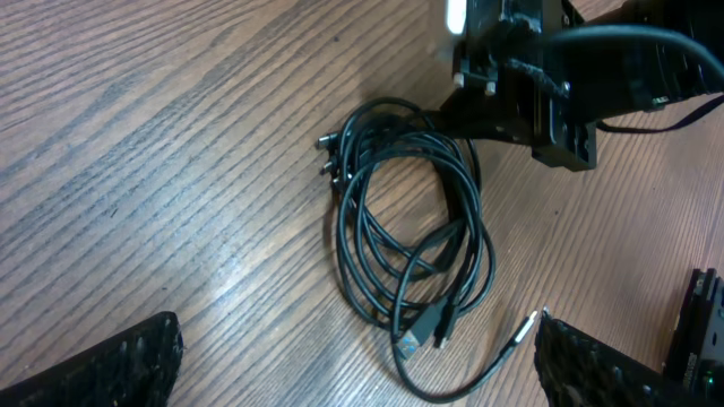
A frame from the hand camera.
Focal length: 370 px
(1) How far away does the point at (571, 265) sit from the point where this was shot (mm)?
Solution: 343 mm
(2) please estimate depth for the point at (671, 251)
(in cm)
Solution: 43.0 cm
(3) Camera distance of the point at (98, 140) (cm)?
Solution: 19.1 cm
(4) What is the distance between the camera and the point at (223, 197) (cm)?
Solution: 21.4 cm
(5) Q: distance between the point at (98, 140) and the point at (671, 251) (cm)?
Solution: 56.4 cm
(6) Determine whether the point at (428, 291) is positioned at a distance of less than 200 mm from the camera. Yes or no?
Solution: No
